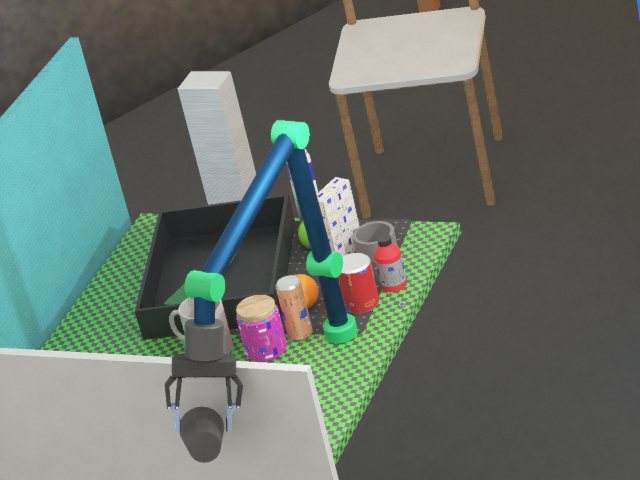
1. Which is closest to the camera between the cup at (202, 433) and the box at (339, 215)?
the cup
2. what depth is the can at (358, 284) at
~4.85m
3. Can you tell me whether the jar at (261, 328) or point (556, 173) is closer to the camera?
the jar at (261, 328)
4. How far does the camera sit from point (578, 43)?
~7.70m
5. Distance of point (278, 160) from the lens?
~4.51m
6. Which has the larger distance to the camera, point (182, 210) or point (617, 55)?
point (617, 55)
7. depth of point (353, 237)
~5.06m
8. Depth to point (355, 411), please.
~4.61m
